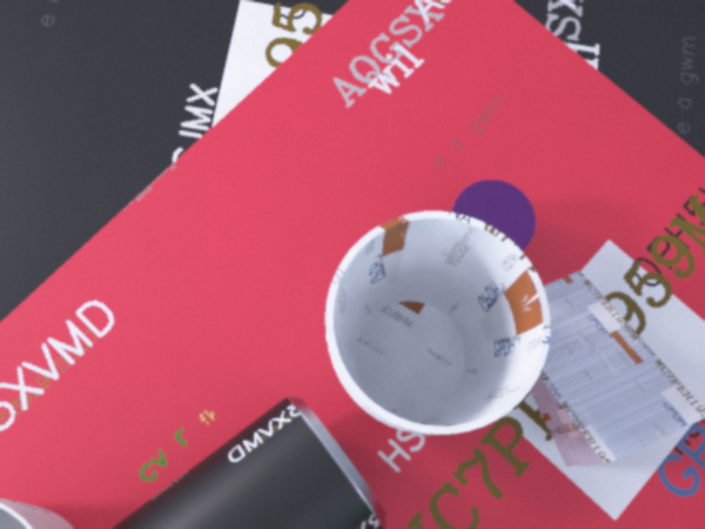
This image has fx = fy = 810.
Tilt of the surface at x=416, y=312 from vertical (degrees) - 90 degrees
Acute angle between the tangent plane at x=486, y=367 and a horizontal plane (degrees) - 79 degrees
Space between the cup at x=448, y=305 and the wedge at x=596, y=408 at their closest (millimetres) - 17 mm
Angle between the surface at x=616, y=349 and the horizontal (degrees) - 33 degrees
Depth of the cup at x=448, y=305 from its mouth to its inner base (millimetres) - 100 mm
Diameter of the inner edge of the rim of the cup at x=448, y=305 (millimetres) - 84 mm
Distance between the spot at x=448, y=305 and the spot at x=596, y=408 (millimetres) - 89 mm
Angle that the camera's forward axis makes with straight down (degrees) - 15 degrees
